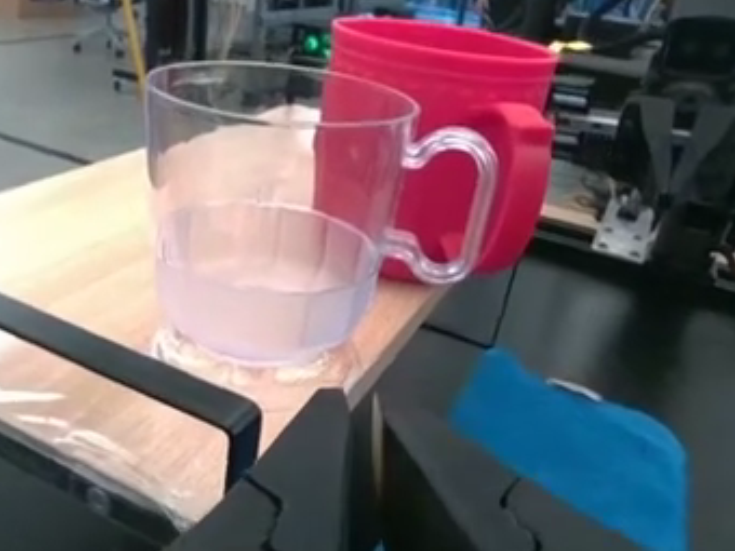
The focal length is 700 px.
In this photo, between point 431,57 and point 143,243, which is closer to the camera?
point 431,57

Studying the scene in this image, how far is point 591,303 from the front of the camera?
643mm

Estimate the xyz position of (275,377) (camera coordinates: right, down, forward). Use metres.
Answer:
(-0.027, 0.030, 0.202)

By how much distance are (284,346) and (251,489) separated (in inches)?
4.82

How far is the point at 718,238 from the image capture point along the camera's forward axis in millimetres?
697

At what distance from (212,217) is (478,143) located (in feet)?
0.243

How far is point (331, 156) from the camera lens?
6.58 inches

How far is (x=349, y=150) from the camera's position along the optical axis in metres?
0.169

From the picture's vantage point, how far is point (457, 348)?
539 mm

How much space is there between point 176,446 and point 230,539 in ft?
0.405

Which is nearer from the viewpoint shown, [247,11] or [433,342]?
[433,342]

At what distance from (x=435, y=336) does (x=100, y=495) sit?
1.341 feet

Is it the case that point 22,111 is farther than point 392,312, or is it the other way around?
point 22,111

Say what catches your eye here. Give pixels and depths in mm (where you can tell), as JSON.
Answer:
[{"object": "glass cup", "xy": [258, 210]}, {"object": "red mug", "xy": [522, 178], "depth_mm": 220}]

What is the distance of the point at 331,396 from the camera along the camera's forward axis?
0.103 meters

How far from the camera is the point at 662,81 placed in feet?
1.544

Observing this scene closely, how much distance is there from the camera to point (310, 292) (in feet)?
0.603

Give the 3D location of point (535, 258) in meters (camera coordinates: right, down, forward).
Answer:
(0.165, -0.017, 0.723)
